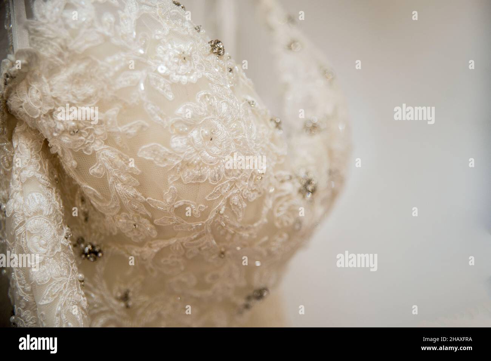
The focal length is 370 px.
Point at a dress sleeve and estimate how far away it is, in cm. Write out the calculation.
Position in the image: (39, 241)
Endpoints: (20, 120), (53, 326)
Size in pixels = sqrt((53 - 20)^2 + (326 - 120)^2) = 209 px
True size: about 14.0 cm
Distance from the camera = focal length * true size / size in pixels = 370 * 14.0 / 209 = 24.8 cm
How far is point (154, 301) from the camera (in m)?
0.344
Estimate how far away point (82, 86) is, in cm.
23.4
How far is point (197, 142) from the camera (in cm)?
25.4
